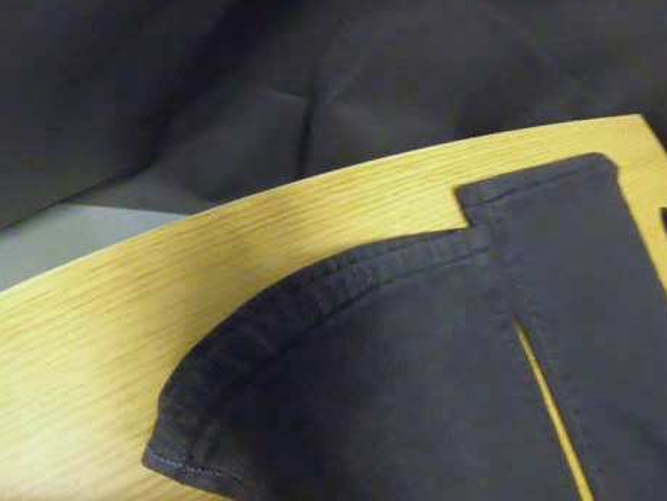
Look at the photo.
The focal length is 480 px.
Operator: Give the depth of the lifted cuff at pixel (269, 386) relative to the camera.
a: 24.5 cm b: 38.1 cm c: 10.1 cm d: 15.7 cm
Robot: d
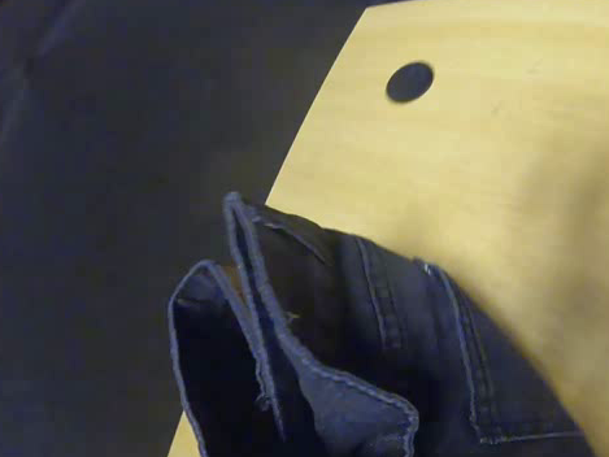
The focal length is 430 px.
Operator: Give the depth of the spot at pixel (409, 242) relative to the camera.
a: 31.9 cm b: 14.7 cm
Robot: a
